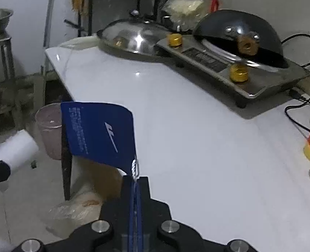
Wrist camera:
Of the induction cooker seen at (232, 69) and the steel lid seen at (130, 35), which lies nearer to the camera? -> the induction cooker
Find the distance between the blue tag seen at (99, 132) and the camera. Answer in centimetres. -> 14.8 centimetres
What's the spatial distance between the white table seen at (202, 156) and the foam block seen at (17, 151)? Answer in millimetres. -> 260 millimetres
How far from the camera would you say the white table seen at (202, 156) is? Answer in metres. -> 0.340 metres
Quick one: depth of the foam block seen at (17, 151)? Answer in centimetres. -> 17.0 centimetres
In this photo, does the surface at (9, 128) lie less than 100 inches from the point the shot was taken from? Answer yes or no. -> yes
